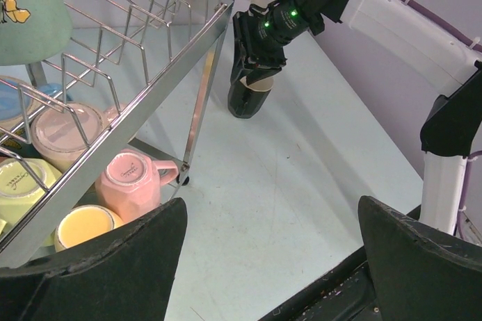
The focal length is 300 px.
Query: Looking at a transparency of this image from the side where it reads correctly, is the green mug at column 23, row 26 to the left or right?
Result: left
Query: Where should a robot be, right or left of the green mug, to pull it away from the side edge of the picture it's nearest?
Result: right
